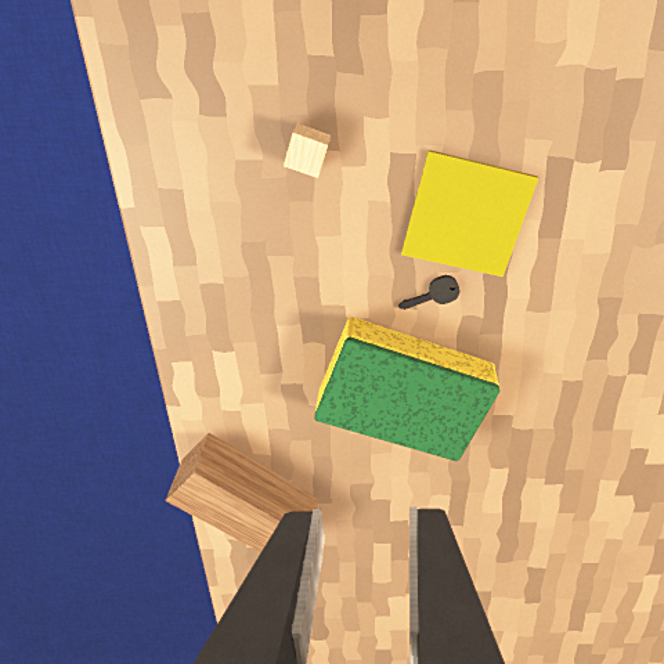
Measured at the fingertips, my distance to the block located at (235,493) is 387 mm.
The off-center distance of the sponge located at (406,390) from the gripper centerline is 5 mm right.
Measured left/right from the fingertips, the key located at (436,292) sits 26 mm right.
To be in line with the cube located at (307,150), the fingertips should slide 49 mm left.
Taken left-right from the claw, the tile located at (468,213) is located 44 mm right.
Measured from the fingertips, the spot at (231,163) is 316 mm away.
